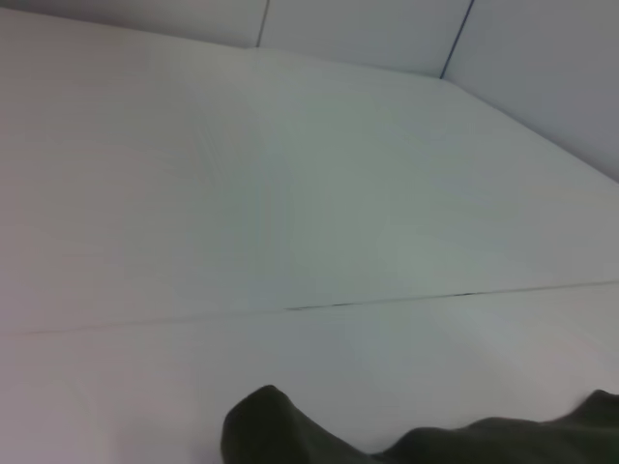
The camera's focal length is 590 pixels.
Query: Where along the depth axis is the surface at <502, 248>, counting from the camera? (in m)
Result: 0.526 meters.
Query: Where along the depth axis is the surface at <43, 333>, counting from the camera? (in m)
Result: 0.286 meters.
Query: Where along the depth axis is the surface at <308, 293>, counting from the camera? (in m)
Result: 0.379 meters.
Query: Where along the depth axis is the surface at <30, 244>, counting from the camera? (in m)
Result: 0.343 meters.
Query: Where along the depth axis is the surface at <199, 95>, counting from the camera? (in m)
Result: 0.649 meters.
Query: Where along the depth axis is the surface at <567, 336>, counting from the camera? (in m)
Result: 0.426 meters.
